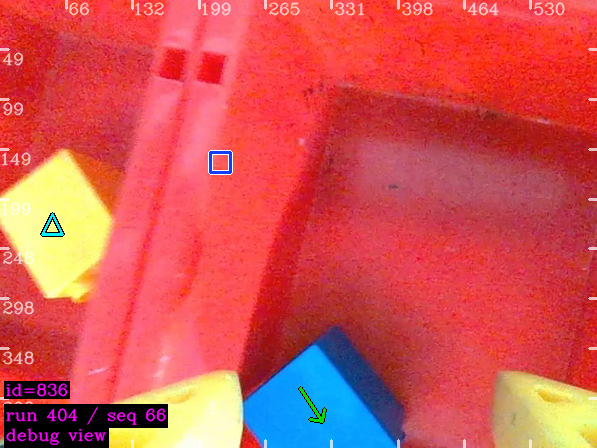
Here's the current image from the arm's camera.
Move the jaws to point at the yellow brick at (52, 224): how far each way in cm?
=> 10.2 centimeters to the left, 0.3 centimeters up
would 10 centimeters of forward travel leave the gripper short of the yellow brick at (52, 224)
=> no
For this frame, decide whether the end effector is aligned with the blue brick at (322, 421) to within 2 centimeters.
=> no
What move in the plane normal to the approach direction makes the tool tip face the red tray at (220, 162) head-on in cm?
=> 3.2 centimeters to the left, 3.8 centimeters up
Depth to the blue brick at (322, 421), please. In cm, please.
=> 13.6 centimeters
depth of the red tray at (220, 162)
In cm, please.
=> 10.3 centimeters
